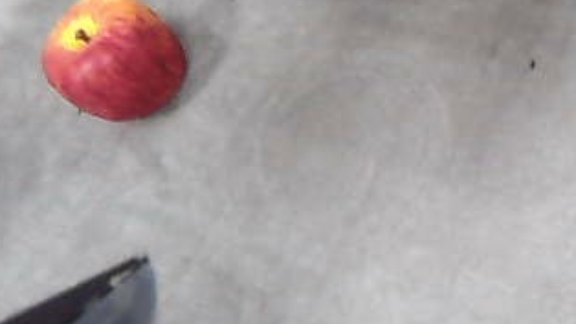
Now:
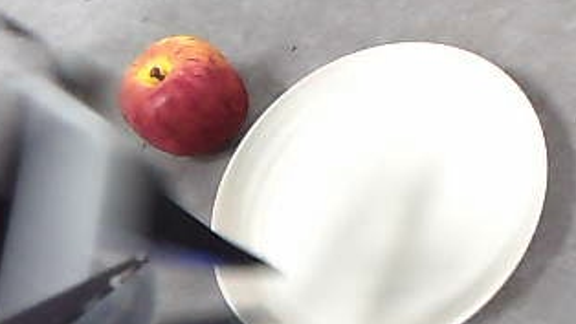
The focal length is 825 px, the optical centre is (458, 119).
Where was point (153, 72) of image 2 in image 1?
[78, 34]
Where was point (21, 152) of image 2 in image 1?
moved
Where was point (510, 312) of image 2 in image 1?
[467, 272]
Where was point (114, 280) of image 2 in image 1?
on the gripper
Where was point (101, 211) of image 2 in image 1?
moved
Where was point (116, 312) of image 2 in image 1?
on the gripper
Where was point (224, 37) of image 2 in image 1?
out of view
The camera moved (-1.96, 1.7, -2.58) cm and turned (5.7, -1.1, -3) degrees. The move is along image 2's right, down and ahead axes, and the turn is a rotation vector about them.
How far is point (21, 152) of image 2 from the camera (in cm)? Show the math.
In image 1: it moved, so can't triangulate
Depth ≈ 24.3 cm
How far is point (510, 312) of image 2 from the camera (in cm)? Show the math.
In image 1: (467, 272)
Lens distortion: small
Corrected for the turn = (467, 272) rotated by (-5.7, 1.1, 3) degrees = (473, 360)
Disparity in y = 360 − 312 = 48 px
Pixels from centre = 360 − 119 = 241 px
Depth = (focal length × move down − pixels from centre × move ahead) ÷ disparity = (825 × 1.7 − 241 × (-2.58)) ÷ 48 = (1402.5 − (-621.78)) ÷ 48 = 2024.28 ÷ 48 = 42.2 cm
